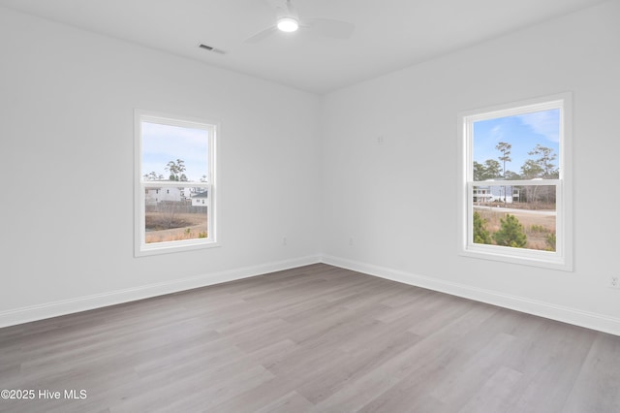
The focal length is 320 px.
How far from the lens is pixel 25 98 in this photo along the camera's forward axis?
3.11m

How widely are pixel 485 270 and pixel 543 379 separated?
5.33 ft

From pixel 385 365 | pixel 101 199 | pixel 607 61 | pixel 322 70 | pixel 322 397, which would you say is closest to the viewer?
pixel 322 397

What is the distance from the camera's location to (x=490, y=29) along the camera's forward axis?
3357 mm

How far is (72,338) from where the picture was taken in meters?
2.79

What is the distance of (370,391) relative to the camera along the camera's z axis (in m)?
2.07

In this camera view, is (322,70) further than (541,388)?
Yes

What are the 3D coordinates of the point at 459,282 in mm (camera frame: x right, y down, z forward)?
(1824, 927, 3926)

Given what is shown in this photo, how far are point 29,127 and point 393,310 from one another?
13.4 ft

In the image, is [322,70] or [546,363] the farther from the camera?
[322,70]

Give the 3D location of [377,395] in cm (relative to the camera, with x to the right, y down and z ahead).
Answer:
(43, 119, 203)

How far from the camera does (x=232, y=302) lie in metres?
3.69

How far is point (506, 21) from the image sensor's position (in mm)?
3203

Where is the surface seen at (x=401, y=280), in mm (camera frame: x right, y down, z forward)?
(1279, 1035, 4500)

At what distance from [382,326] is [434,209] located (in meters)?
1.80

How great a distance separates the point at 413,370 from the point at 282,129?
13.1ft

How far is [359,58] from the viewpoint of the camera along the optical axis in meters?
4.12

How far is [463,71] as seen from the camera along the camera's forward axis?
385cm

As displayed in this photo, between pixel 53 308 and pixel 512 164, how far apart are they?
16.8 feet

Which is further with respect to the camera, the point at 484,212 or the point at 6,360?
the point at 484,212

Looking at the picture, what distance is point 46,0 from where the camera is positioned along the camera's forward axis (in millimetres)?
2889

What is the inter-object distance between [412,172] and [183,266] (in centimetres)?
328

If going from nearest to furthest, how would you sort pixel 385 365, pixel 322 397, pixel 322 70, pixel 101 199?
pixel 322 397, pixel 385 365, pixel 101 199, pixel 322 70
